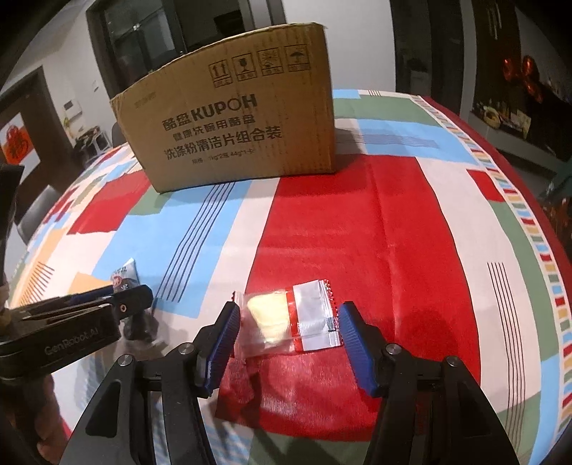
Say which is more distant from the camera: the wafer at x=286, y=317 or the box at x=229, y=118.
the box
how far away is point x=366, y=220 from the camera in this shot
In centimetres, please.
about 16.6 cm
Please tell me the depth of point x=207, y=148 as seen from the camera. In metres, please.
about 0.197 m
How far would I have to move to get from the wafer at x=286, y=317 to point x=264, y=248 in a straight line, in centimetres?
about 6.1 cm
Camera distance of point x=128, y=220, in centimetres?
about 23.6 cm
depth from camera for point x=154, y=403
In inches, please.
about 3.8 in
